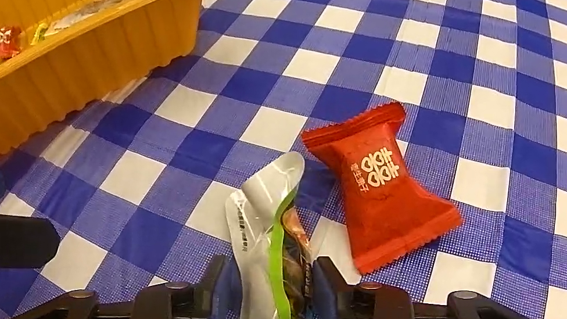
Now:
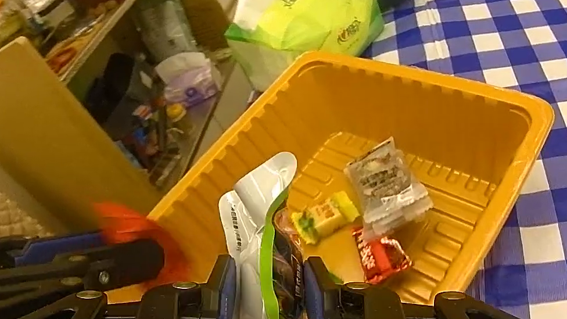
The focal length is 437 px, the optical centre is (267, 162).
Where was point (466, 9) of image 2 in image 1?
out of view
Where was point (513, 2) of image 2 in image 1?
out of view
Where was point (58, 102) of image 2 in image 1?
out of view
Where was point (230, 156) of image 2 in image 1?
out of view
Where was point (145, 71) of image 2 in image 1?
out of view
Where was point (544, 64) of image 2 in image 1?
out of view
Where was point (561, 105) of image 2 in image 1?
[328, 8]
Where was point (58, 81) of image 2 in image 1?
out of view
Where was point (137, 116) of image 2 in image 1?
out of view
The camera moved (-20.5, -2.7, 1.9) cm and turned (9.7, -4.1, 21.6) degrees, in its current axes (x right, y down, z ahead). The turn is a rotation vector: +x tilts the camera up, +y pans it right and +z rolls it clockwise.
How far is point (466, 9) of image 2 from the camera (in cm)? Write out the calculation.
In image 1: out of view, so can't triangulate
Depth ≈ 41.1 cm
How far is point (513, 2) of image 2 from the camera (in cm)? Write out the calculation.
In image 1: out of view, so can't triangulate
Depth ≈ 39.0 cm
